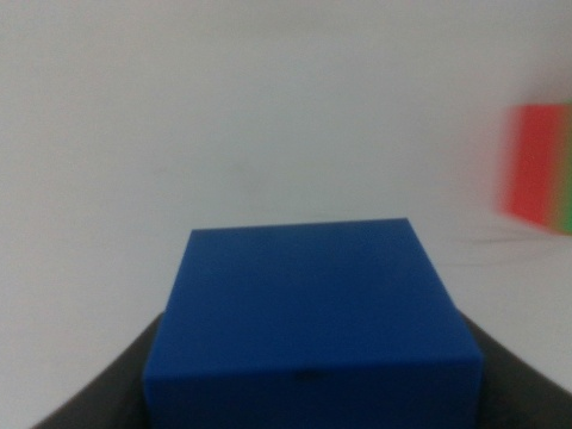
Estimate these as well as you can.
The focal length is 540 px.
the red cube seen at (535,163) camera range (meters): 0.22
further back: the blue cube seen at (312,321) or the spot at pixel (62,153): spot at pixel (62,153)
distance camera to the spot at pixel (391,130) (meters): 0.23
farther target (the spot at pixel (546,340), the spot at pixel (223,129)): spot at pixel (546,340)
distance from camera to the spot at pixel (104,330) (meters): 0.24
the blue cube seen at (312,321) → the red cube seen at (535,163) length (meters): 0.16
range the spot at pixel (497,38) to the spot at pixel (391,130) (meters): 0.06
the spot at pixel (416,211) distance to camera (meters): 0.24
